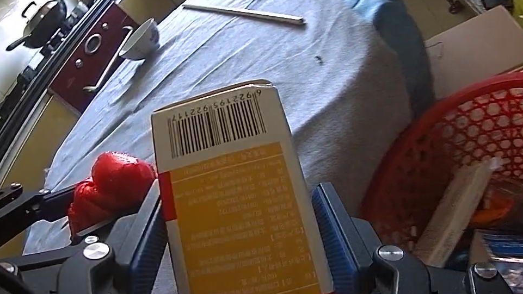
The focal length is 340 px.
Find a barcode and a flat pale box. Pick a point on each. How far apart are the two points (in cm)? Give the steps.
Barcode: at (216, 130), depth ≈ 10.7 cm
Flat pale box: at (455, 208), depth ≈ 22.8 cm
Offset in the image plane ≈ 20.6 cm
Depth offset = 22.8 - 10.7 = 12.1 cm
Straight-line distance = √(offset in the image plane² + depth offset²) = √(20.6² + 12.1²) = 23.9 cm
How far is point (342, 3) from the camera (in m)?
0.32
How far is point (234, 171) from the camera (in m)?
0.10
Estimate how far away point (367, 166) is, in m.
0.24
